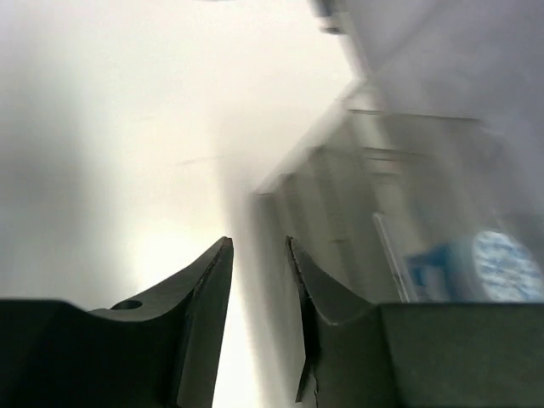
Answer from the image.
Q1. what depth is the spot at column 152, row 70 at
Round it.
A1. Approximately 38 centimeters.

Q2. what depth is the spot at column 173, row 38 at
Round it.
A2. Approximately 42 centimeters.

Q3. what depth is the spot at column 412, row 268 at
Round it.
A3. Approximately 26 centimeters.

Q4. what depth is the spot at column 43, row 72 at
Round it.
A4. Approximately 32 centimeters.

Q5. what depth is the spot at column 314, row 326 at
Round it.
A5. Approximately 6 centimeters.

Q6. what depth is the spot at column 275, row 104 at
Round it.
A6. Approximately 45 centimeters.

